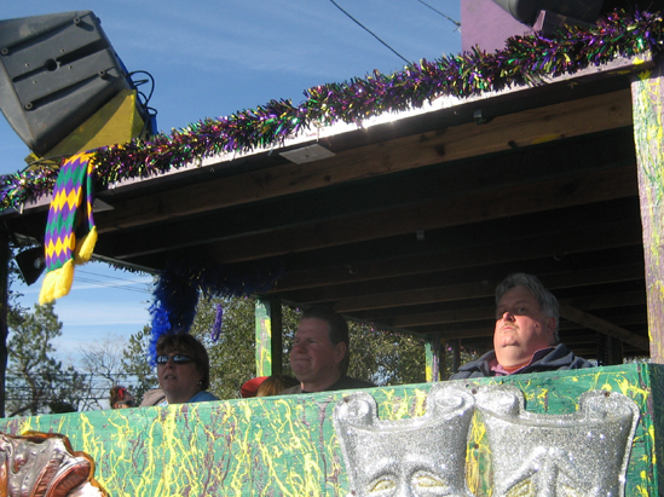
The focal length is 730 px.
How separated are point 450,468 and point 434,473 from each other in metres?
0.05

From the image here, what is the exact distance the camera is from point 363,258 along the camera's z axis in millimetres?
4760

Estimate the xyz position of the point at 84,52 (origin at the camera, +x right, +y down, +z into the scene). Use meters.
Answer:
(-1.39, -1.10, 4.22)

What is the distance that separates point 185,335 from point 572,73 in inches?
93.5

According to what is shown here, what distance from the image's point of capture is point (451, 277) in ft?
17.4

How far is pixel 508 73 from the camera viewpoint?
245 centimetres

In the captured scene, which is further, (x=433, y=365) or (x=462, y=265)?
(x=433, y=365)

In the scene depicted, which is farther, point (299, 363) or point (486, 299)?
point (486, 299)

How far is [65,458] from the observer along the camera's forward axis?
2601 millimetres

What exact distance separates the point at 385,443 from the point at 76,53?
318cm

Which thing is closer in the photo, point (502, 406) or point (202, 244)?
point (502, 406)

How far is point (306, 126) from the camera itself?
2.92 m

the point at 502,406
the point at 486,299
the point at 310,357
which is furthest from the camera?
the point at 486,299

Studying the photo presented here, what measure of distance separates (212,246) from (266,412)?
270cm

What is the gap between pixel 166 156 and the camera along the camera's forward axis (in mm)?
3228

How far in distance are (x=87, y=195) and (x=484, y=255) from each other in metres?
2.48

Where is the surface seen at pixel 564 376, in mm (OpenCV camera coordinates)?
(584, 322, 1793)

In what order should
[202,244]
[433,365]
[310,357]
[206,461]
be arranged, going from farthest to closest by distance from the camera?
[433,365] > [202,244] > [310,357] > [206,461]

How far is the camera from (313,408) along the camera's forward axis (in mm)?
2132

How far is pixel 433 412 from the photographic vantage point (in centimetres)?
194

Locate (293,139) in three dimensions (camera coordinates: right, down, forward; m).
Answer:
(-0.15, -0.43, 2.94)

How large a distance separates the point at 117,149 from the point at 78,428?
136 cm

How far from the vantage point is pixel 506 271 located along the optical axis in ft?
16.7
